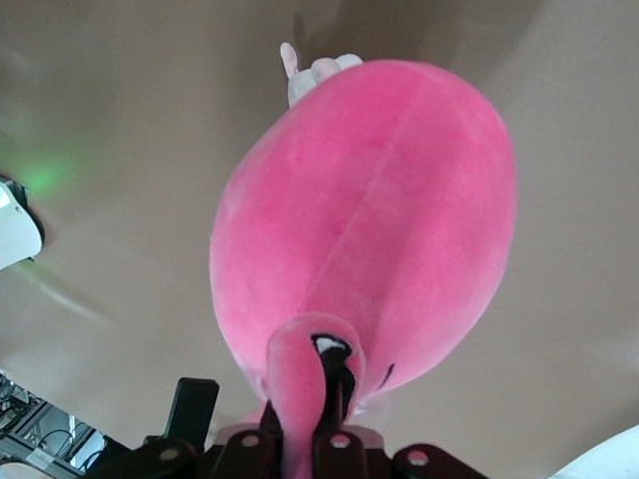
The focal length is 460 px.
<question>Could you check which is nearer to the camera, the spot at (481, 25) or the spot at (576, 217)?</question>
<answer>Going with the spot at (481, 25).</answer>
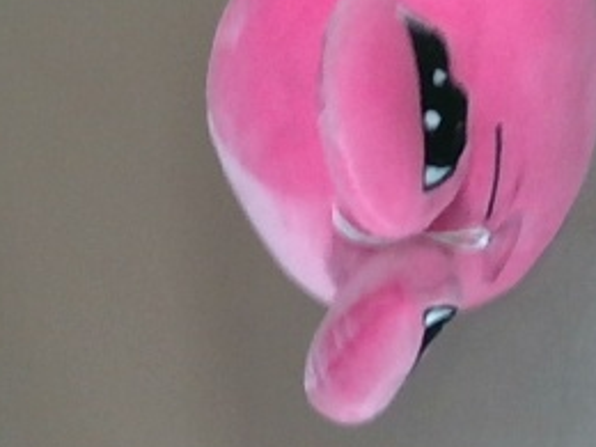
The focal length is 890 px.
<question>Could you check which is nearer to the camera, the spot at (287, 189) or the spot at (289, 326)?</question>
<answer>Going with the spot at (287, 189).</answer>
